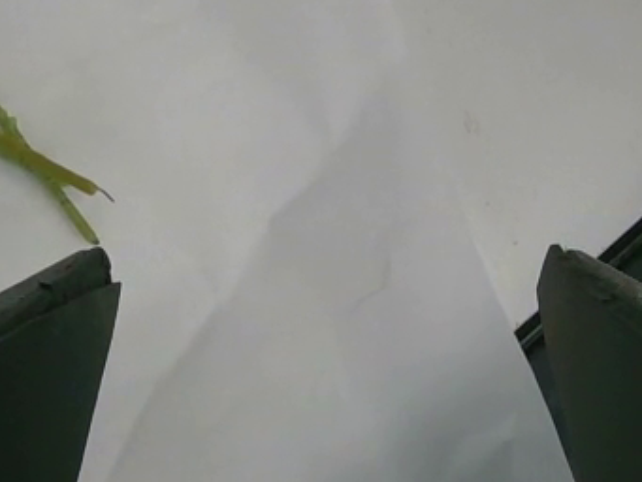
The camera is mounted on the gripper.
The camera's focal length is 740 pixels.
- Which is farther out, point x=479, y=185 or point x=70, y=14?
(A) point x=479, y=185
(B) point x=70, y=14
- (A)
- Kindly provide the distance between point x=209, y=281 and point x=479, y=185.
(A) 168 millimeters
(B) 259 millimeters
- (A)
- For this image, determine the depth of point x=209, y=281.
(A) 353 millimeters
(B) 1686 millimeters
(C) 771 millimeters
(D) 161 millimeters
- (A)
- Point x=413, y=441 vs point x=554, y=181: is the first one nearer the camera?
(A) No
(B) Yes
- (B)
